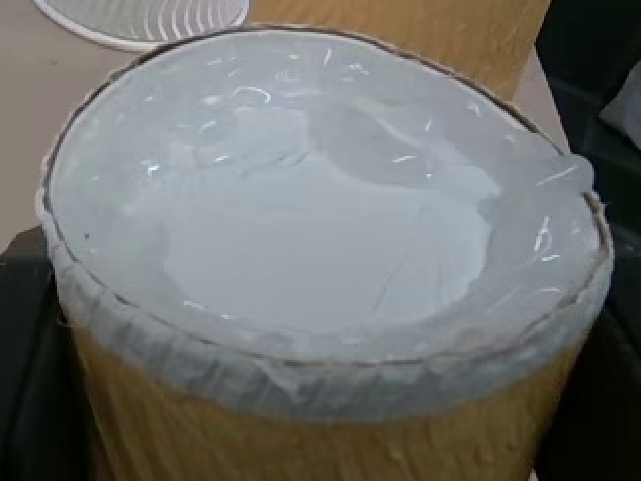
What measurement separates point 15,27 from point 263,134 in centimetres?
16.0

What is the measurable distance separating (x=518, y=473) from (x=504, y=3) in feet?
0.36

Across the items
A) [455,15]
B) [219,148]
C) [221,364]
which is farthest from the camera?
[455,15]

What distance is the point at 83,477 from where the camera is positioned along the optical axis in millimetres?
81

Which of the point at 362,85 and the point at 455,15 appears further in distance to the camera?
the point at 455,15

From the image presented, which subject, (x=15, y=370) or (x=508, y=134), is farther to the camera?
(x=508, y=134)

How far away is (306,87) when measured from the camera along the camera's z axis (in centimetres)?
9.1

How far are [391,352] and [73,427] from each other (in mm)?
34

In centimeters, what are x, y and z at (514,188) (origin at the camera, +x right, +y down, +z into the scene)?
(2.0, -0.5, 8.4)

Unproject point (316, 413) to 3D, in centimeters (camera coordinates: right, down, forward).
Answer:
(0.0, 1.3, 6.1)

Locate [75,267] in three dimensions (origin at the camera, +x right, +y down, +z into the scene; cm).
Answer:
(-2.1, 0.2, 6.7)

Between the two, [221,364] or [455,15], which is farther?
[455,15]

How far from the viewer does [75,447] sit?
0.255ft

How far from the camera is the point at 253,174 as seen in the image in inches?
3.18

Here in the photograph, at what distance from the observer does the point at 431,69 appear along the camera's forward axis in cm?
9.4

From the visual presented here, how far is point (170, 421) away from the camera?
0.209 ft

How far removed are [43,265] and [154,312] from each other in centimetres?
2.5

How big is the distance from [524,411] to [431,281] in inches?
0.54

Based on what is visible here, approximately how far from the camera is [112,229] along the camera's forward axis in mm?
70

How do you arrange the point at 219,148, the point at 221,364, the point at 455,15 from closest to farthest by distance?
the point at 221,364
the point at 219,148
the point at 455,15

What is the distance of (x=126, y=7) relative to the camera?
0.22 metres

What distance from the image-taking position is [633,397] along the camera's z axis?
0.07 metres
